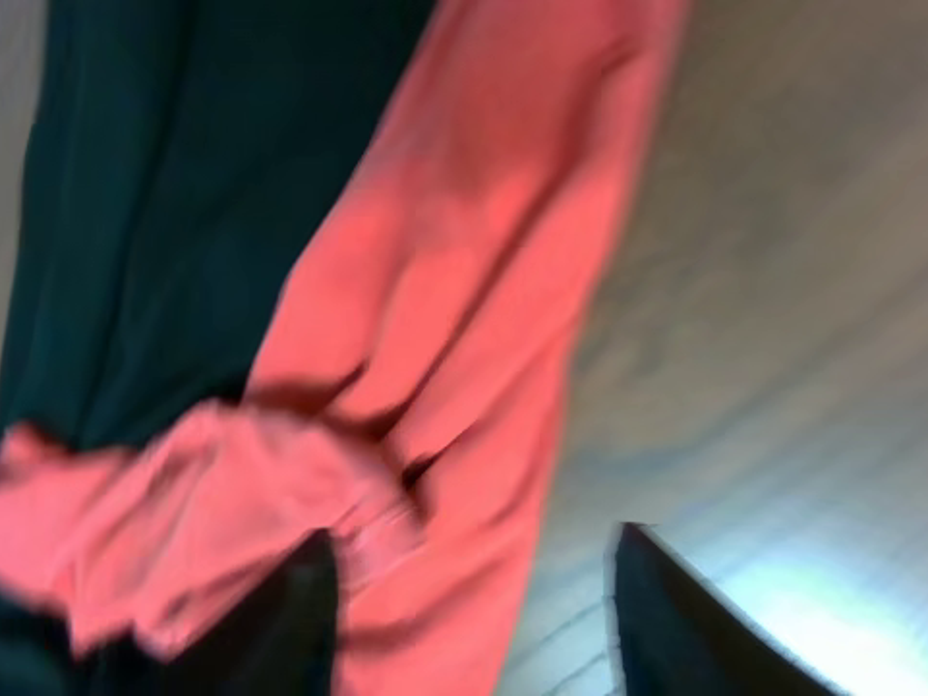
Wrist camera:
Still short of the red garment located at (445, 277) after the jaws advance 410 mm straight ahead? Yes or no? Answer: no
From this vantage point, how far off is the dark cloth located at (213, 97)? (in mm) Answer: 324 mm
Work out how much the end effector should move sideways and vertically to point at the dark cloth located at (213, 97). (in mm) Answer: 136 mm left; 54 mm up
How far to the left or right of where the gripper is pointing is the red garment located at (445, 277)? (in mm) Answer: 13 mm left
